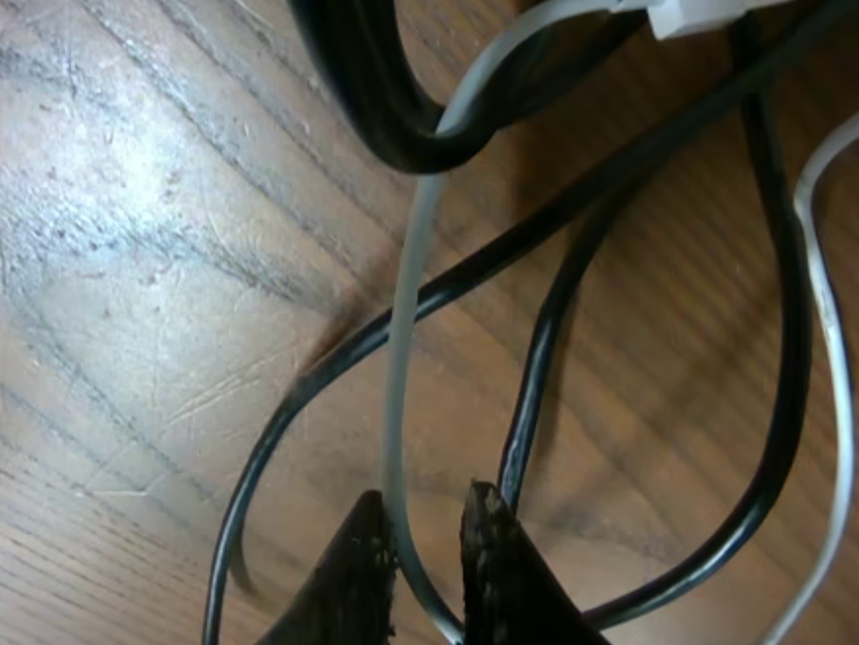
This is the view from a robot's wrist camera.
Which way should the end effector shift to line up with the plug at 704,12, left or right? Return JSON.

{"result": "right"}

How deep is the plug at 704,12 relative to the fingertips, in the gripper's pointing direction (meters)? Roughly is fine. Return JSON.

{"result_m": 0.04}

